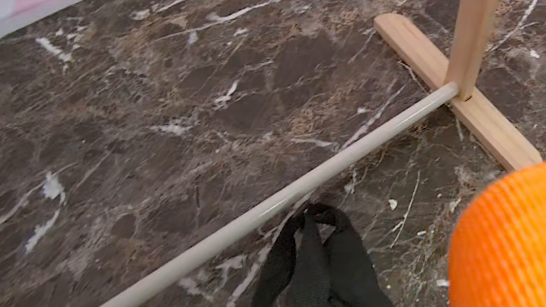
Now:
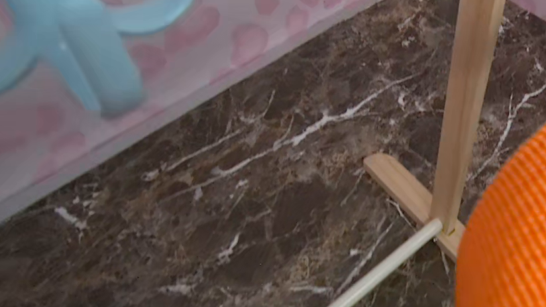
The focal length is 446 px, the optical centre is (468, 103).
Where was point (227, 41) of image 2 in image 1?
out of view
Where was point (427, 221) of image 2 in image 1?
[441, 84]
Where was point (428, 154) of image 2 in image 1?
[445, 20]
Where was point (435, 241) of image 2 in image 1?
[450, 106]
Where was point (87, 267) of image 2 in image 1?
[73, 99]
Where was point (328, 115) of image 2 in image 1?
out of view
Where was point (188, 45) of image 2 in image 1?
out of view
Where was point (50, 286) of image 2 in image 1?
[33, 114]
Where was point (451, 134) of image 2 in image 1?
out of view
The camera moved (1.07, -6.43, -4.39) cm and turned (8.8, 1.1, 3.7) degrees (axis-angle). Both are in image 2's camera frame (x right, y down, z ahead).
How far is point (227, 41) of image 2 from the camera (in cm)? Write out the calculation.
In image 1: out of view, so can't triangulate
Estimated depth ≈ 57.6 cm
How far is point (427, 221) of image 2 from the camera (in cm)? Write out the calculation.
In image 1: (441, 84)
Lens distortion: small, but non-square pixels can throw off triangulation
Estimated depth ≈ 46.8 cm
